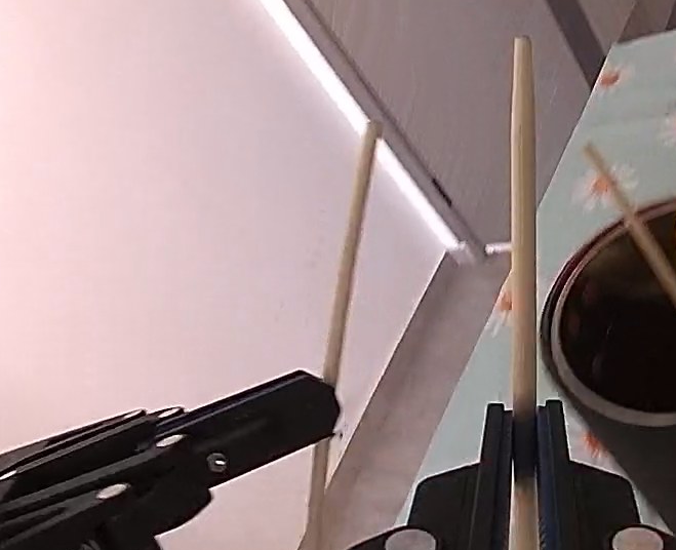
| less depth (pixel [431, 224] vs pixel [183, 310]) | pixel [183, 310] |
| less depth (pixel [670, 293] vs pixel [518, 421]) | pixel [518, 421] |
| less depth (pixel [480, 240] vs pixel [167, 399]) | pixel [167, 399] |
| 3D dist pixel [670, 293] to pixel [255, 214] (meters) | 1.43 |
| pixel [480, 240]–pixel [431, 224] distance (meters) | 0.17 |
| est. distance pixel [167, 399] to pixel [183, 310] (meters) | 0.21 |
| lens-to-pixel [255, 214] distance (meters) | 1.61 |
